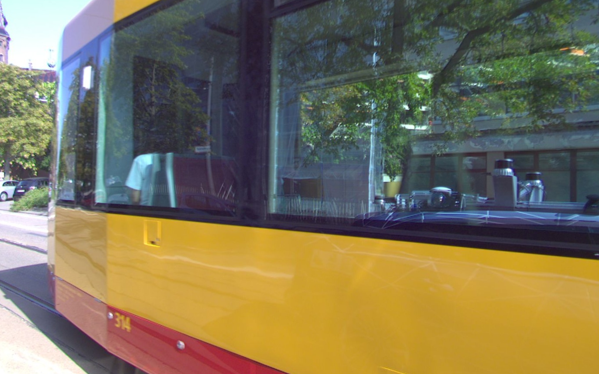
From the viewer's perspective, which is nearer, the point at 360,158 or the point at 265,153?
the point at 265,153

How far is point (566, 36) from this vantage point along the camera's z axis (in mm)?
3506

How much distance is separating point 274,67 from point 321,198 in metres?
2.02

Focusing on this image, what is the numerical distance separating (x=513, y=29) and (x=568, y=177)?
3.87ft

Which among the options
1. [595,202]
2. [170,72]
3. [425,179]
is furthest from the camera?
[595,202]

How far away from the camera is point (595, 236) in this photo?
3.02m

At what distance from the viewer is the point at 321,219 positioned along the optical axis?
4.02 meters

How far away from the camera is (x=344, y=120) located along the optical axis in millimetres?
4564

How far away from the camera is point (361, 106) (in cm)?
452

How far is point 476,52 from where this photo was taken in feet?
12.8

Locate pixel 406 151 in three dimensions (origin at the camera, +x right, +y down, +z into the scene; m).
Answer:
(0.39, -0.13, 1.66)

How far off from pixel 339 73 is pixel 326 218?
156 cm

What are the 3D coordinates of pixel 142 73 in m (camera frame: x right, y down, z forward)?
(-1.11, -0.77, 2.94)

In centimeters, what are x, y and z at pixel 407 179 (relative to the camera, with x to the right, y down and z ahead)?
(39, -3, 164)

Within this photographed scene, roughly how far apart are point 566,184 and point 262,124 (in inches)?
104

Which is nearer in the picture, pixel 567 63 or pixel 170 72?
pixel 170 72

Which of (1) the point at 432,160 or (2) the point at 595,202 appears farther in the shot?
(2) the point at 595,202

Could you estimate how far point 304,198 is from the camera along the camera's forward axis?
407cm

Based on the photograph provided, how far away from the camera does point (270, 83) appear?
203 centimetres

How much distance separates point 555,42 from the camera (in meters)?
3.56

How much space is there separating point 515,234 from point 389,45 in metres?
2.48

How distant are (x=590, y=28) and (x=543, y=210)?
1338 mm

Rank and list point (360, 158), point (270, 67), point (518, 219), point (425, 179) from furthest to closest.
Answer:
point (360, 158) → point (518, 219) → point (270, 67) → point (425, 179)
